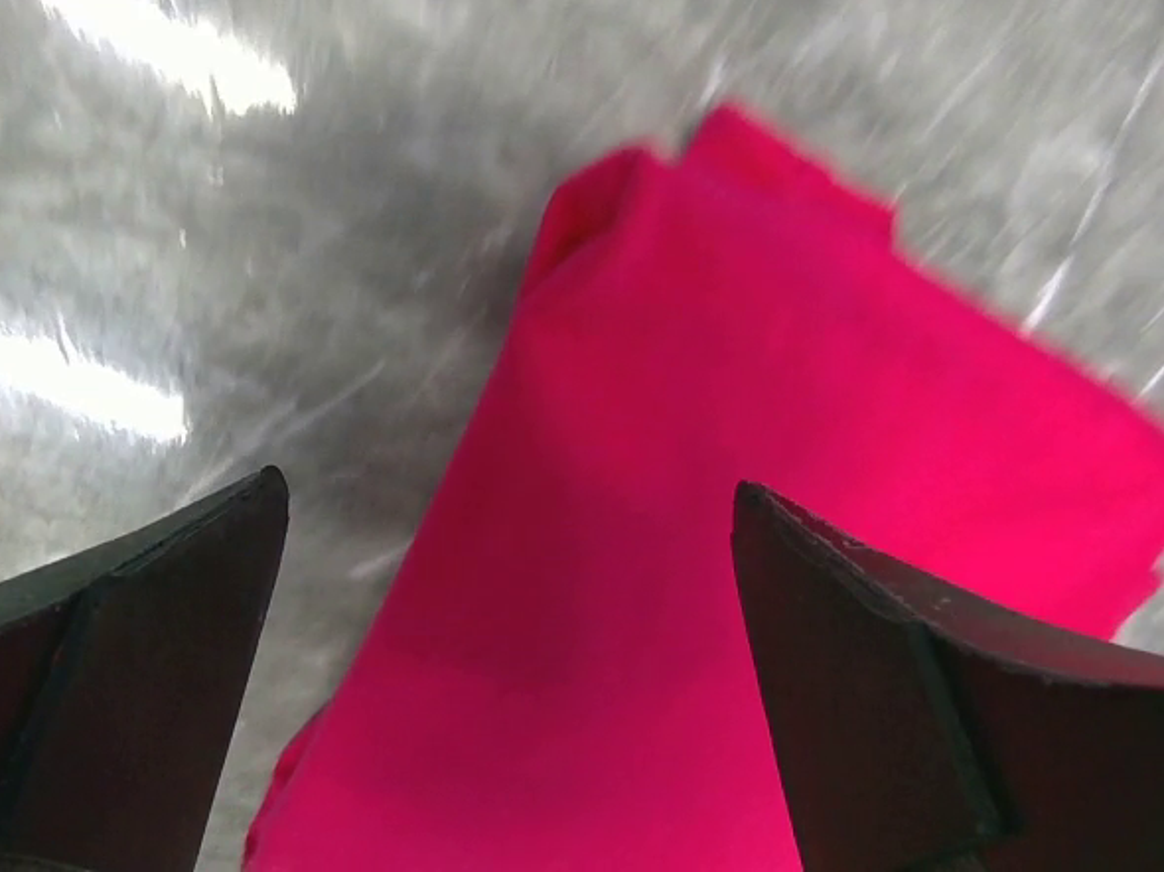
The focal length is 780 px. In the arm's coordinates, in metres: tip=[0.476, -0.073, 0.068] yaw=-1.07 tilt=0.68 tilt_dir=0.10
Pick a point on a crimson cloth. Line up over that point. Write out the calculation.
Crimson cloth: at (784, 340)
Going straight down, the gripper lands at: (455, 421)
Error right in the image ≈ 0.078 m
Error up in the image ≈ 0.022 m
Image right, in the arm's axes = (cos(yaw), sin(yaw)) = (cos(-1.07), sin(-1.07)) = (0.480, -0.877)
Image up, in the arm's axes = (-sin(yaw), cos(yaw)) = (0.877, 0.480)
Move = error right · image right + error up · image up = 0.078 · (0.480, -0.877) + 0.022 · (0.877, 0.480) = (0.057, -0.058) m
Target = tip + move = (0.476, -0.073) + (0.057, -0.058) = (0.533, -0.131) m
Distance to move = √(0.057² + (-0.058)²) = 0.081 m
Already lined up (within 0.02 m)? 0.081 ≥ 0.02, so no
